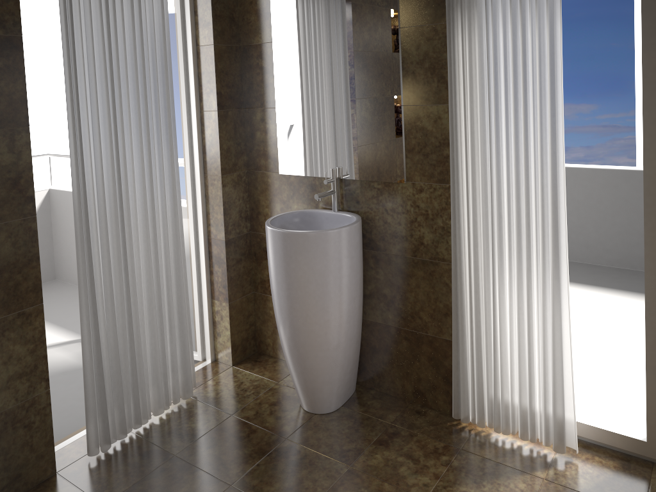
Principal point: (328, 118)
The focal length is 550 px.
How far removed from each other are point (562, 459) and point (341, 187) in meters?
1.46

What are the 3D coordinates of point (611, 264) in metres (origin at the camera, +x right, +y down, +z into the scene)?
(2.29, 1.18, 4.47)

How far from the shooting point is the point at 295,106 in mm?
2930

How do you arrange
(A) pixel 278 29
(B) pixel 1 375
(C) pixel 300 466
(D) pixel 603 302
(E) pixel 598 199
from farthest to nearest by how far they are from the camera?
1. (E) pixel 598 199
2. (D) pixel 603 302
3. (A) pixel 278 29
4. (C) pixel 300 466
5. (B) pixel 1 375

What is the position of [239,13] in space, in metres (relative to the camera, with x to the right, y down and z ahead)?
(-0.50, -0.59, 3.13)

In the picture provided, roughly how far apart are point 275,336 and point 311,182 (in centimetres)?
95

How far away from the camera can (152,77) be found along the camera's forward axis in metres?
2.63

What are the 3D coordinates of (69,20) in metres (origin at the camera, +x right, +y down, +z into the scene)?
(-1.06, -0.40, 2.28)

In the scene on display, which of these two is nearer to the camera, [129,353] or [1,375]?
[1,375]

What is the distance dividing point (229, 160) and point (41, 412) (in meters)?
1.40

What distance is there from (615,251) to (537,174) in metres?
2.79

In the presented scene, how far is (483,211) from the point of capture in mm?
2330

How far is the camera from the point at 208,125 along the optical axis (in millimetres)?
3049

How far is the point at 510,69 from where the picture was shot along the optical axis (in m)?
2.26

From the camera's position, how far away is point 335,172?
2.77 meters

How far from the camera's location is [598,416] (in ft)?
8.30

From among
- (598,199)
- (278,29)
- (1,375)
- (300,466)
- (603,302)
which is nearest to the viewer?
(1,375)

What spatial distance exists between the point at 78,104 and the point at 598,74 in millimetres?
16705

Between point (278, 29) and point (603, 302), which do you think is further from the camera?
point (603, 302)

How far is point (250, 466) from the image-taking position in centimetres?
226

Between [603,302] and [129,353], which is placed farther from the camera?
[603,302]

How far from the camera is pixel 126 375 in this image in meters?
2.47

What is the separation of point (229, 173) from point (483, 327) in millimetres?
1517
